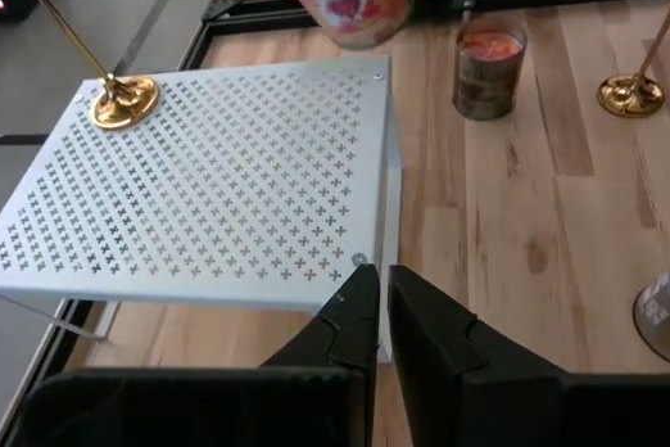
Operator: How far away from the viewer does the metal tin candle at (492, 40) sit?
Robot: 0.474 meters
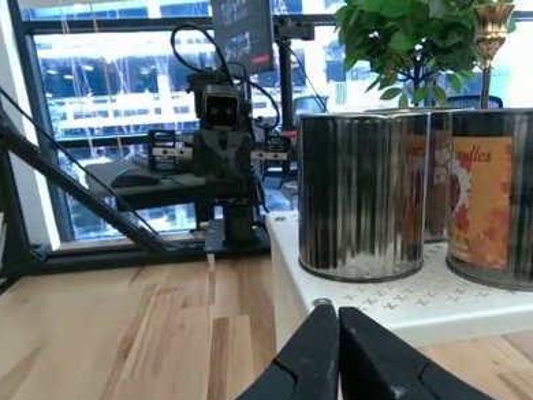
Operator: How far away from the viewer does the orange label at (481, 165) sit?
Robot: 0.221 meters
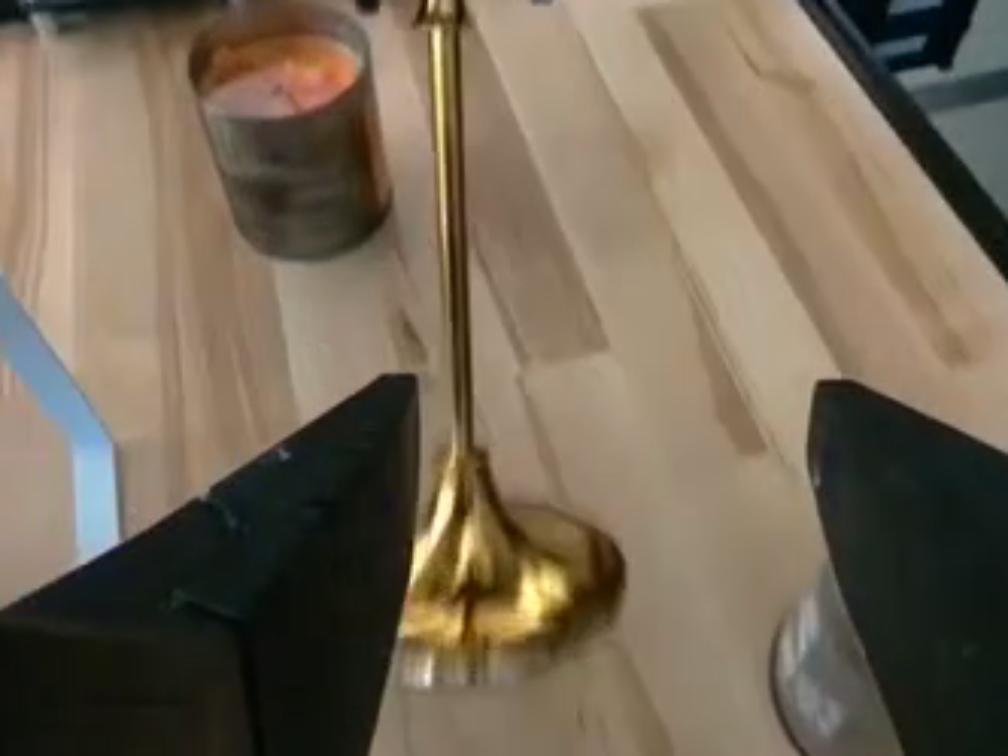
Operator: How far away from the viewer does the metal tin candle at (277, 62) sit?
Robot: 0.428 meters
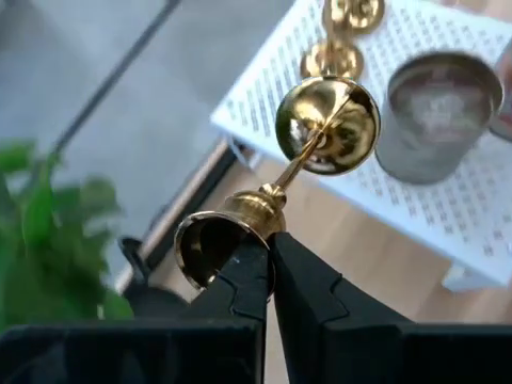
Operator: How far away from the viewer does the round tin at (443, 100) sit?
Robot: 0.258 meters
